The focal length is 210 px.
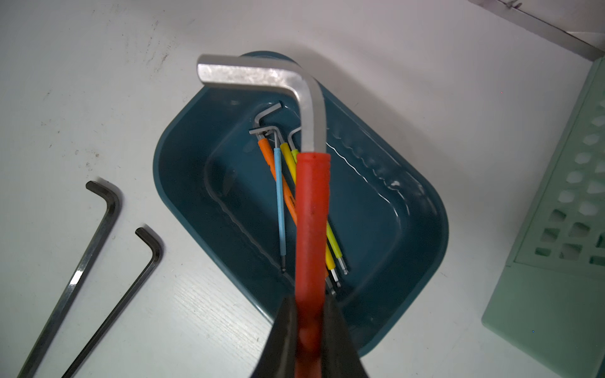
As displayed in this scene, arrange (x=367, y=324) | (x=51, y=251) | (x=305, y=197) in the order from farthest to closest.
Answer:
1. (x=51, y=251)
2. (x=367, y=324)
3. (x=305, y=197)

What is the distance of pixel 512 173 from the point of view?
240 mm

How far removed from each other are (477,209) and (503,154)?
2.74 inches

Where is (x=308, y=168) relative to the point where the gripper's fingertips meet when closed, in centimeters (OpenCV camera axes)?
(0.1, -5.8, -1.2)

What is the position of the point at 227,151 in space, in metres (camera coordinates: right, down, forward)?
(-0.091, -0.041, 0.252)

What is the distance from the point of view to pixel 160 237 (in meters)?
0.25

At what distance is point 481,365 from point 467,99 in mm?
272

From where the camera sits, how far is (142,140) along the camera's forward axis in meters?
0.26

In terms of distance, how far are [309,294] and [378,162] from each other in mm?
163

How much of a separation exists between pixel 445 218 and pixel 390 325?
0.09 meters

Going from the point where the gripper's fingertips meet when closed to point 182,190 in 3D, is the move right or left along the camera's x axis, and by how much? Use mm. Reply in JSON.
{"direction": "left", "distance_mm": 118}

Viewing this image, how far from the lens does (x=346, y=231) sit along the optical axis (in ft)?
0.77

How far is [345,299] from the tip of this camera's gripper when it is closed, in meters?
0.15

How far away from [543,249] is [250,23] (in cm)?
39.5

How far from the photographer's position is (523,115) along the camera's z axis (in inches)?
9.79

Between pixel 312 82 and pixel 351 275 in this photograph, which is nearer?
pixel 312 82

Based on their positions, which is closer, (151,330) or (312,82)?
(312,82)

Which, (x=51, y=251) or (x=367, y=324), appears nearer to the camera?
(x=367, y=324)

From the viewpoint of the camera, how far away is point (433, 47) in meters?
0.26

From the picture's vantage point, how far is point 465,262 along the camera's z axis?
0.23m

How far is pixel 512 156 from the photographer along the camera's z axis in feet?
0.80

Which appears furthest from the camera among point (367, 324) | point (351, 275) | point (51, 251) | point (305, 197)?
point (51, 251)

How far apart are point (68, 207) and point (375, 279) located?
0.37m

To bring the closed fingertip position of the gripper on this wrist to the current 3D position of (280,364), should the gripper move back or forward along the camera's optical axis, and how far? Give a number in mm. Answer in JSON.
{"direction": "back", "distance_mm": 35}

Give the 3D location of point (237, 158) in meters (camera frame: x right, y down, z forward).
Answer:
(-0.078, -0.032, 0.251)

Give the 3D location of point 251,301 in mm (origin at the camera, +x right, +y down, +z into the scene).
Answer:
(-40, 82, 164)

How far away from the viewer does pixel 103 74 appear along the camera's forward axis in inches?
10.85
